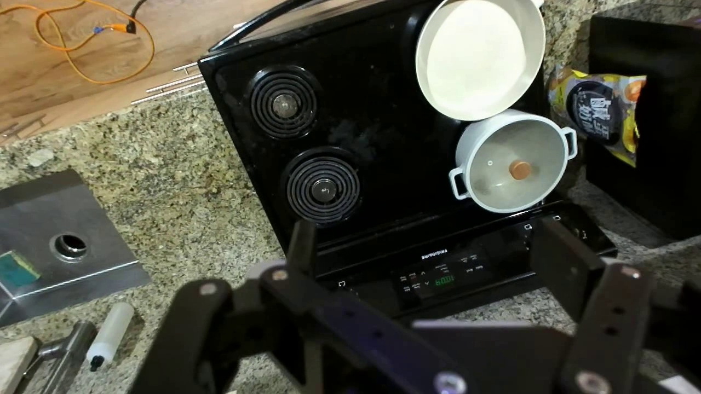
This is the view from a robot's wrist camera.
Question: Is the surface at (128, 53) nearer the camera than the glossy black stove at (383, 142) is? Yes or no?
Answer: no

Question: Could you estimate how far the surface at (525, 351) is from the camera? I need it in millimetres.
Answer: 89mm

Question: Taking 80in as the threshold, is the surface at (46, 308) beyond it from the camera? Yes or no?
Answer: no

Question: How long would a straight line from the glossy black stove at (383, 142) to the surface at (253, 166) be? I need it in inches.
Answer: 12.6in

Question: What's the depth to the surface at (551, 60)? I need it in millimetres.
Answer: 1008mm

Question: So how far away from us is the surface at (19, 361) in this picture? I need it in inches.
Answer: 41.1in

